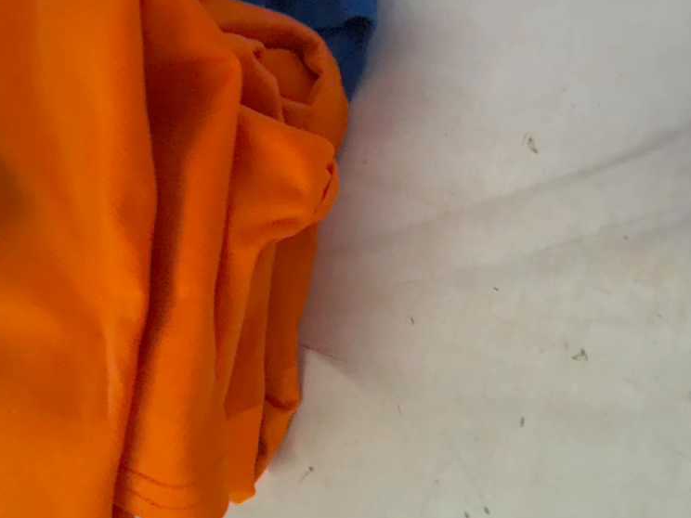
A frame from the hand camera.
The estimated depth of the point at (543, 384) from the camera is 18.4 cm.
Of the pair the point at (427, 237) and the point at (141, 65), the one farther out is the point at (427, 237).
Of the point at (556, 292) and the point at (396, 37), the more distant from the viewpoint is the point at (396, 37).
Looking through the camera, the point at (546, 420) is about 18.3 cm away.
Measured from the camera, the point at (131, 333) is 18.3 cm away.
